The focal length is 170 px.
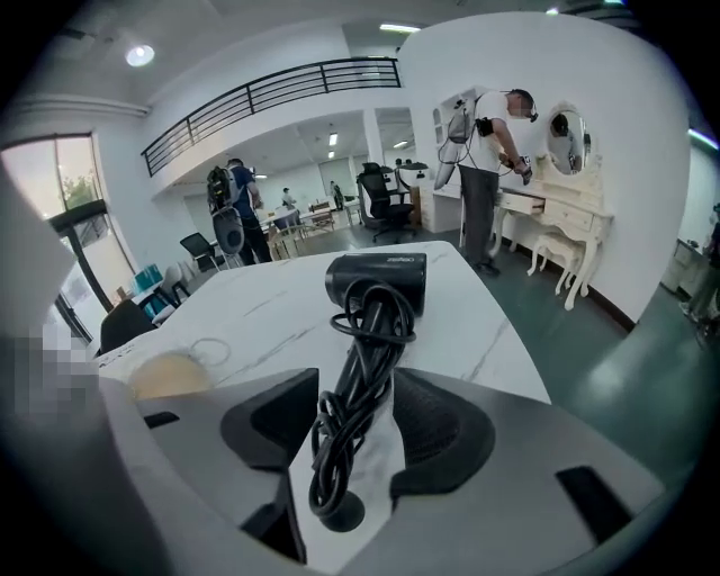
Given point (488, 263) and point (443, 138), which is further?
point (443, 138)

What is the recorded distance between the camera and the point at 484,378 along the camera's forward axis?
4.83 inches

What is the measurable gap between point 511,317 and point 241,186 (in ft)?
8.505

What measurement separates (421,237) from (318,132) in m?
3.827

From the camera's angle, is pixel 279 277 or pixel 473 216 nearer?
pixel 279 277

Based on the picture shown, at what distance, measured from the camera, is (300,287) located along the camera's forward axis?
31.0 centimetres

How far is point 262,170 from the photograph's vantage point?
4.228 metres

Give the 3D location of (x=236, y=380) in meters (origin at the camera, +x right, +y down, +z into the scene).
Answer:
(-0.145, 0.115, 0.163)

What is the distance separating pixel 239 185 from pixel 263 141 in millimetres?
2817

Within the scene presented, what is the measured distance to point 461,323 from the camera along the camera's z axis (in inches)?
7.05

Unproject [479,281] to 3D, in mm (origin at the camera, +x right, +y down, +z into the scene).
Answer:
(188, -5, 228)

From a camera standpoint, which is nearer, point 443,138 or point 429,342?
point 429,342

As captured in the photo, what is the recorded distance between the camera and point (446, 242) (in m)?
0.353

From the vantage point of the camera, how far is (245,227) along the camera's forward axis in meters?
1.464

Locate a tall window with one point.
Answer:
(51,180)

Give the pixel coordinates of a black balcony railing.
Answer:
[281, 84]

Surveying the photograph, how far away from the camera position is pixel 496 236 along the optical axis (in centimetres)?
149.0

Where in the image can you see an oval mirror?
[568, 141]

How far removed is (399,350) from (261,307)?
0.819ft

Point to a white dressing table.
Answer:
[572,217]

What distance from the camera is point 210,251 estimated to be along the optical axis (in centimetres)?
215.3
